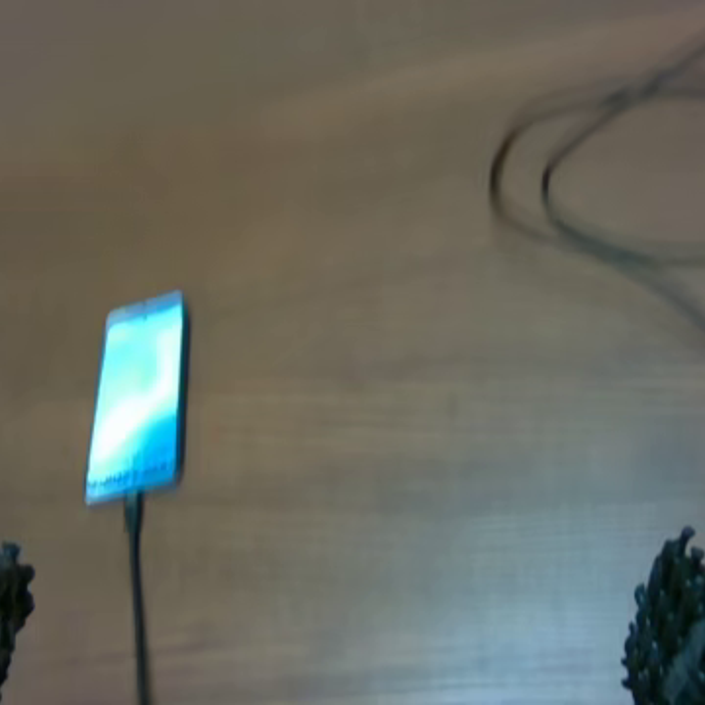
> Distance from the jaw tips to the phone at [138, 423] along the approach axis, in centimetres? Number only.
33.1
> Which way must you shift to be aligned with the phone at [138, 423]: left or right?
left
